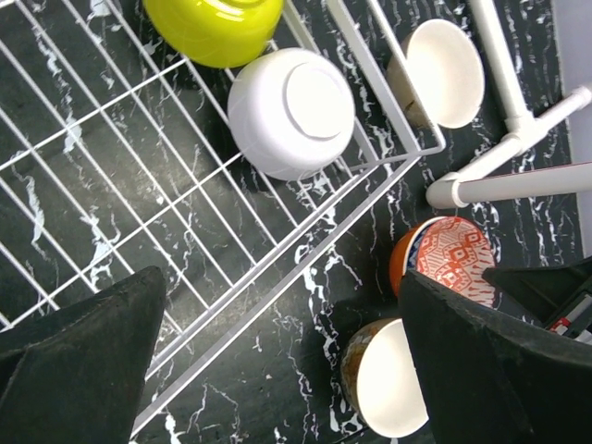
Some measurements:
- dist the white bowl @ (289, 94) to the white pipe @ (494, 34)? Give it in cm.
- about 38.8 centimeters
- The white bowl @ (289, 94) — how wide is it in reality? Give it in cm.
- about 10.0 centimeters
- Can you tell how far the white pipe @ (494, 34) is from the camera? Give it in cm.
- about 52.2 centimeters
